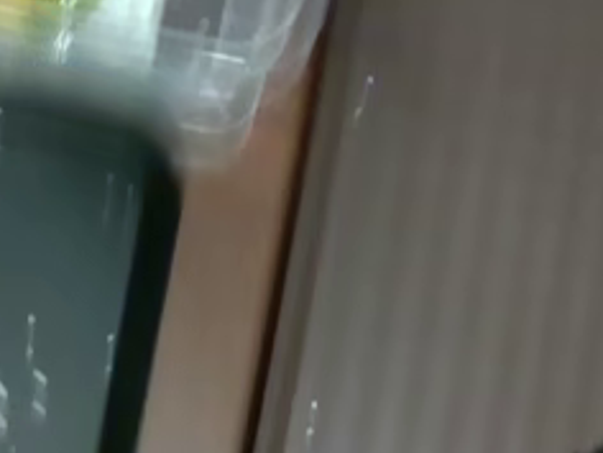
The point at [290, 310] is how far from the camera?
[A] 48.4 cm
[B] 74.9 cm
[C] 31.3 cm
[D] 115.9 cm
[C] 31.3 cm
Tell me the distance from the camera to the point at [57, 344].
[A] 14.7 cm
[B] 57.1 cm
[C] 28.9 cm
[C] 28.9 cm
Is the point at [139, 295] less than 60 cm away from where the picture was taken?
[A] Yes
[B] No
[A] Yes
What's the camera depth reading for the point at [333, 203]?
[A] 67.7 cm
[B] 98.8 cm
[C] 46.4 cm
[D] 31.8 cm
[D] 31.8 cm
What's the distance from my viewpoint to the point at [392, 101]?
[A] 32.6 cm
[B] 21.0 cm
[A] 32.6 cm
depth of the point at [481, 211]
[A] 82.6 cm
[B] 21.3 cm
[C] 52.6 cm
[D] 33.5 cm
[D] 33.5 cm
